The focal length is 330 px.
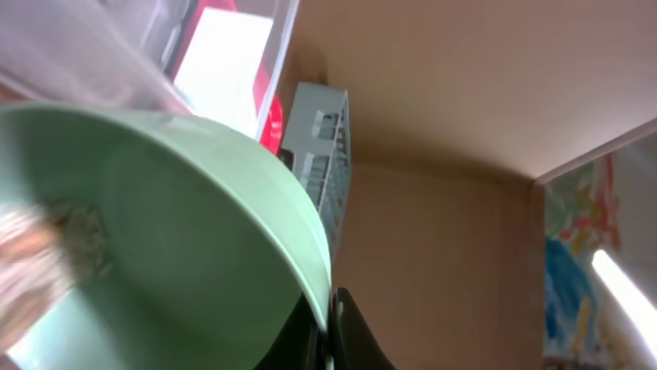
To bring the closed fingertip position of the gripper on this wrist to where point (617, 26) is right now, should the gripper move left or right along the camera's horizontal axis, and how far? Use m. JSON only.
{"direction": "right", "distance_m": 0.415}

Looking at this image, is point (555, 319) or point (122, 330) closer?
point (122, 330)

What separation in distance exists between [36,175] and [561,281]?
4.108 feet

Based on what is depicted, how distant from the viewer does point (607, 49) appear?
0.521 meters

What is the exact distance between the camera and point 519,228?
114.6 cm

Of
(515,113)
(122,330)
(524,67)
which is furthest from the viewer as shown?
(515,113)

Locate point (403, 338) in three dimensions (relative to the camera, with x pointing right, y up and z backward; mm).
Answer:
(246, -504, -1095)

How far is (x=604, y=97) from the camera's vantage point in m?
0.630

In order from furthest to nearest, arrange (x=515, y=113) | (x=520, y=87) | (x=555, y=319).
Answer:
(x=555, y=319), (x=515, y=113), (x=520, y=87)

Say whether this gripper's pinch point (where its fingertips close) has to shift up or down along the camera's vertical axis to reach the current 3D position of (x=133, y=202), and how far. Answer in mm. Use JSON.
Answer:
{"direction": "up", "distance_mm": 27}

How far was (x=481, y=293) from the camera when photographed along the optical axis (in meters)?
1.113

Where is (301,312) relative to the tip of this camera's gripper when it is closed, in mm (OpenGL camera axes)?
(-5, 5, 20)

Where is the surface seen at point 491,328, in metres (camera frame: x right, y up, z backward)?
(0.533, -0.469, -1.089)

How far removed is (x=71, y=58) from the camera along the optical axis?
0.667 ft

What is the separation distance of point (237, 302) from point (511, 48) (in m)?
0.610

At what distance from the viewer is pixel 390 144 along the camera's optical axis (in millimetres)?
1026

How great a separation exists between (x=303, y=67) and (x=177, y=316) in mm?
627

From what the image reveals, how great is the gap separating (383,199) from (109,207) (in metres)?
1.099

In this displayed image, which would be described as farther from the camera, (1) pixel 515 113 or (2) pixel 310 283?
(1) pixel 515 113

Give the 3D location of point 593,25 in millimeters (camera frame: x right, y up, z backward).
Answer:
(386, 235, -481)

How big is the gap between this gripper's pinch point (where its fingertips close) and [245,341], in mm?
63

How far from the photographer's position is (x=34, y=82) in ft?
0.598

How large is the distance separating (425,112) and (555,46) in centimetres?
31.1

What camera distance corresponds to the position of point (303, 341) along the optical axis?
0.207ft

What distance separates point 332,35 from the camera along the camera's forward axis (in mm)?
619

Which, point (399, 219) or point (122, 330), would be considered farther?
point (399, 219)

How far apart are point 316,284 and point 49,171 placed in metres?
0.100
